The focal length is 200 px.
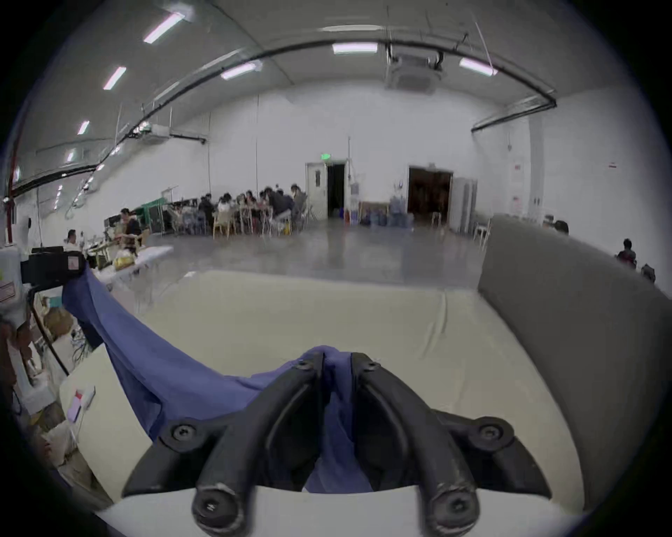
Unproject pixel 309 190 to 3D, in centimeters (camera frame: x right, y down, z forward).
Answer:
(-95.1, -281.2, 670.8)

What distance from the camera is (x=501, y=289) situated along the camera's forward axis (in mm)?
803

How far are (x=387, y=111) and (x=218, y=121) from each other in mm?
6739

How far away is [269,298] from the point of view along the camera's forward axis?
1044 mm

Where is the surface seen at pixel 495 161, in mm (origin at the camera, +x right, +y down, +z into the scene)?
(5890, -3971, 5060)

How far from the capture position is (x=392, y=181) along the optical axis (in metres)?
6.124

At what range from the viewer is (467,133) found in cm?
494.0

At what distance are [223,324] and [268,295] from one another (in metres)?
0.323

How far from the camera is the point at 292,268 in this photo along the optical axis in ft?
9.427

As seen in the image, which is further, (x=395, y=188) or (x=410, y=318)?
(x=395, y=188)

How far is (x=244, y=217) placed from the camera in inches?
197.53

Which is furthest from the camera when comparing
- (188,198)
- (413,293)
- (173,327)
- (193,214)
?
(188,198)

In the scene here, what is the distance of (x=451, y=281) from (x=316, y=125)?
6.468m

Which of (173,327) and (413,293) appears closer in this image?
(173,327)

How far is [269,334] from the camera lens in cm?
77.0

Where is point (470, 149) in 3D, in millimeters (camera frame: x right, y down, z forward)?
(4772, -4233, 5153)

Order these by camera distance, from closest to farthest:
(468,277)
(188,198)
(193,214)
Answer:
(468,277) → (193,214) → (188,198)

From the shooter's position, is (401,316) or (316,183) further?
(316,183)

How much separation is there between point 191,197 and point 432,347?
33.544 feet

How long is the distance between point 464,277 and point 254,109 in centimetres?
861.3

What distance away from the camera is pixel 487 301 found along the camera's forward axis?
0.940 metres

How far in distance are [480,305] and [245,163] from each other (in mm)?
8244

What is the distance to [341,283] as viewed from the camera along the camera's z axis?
121.7 cm
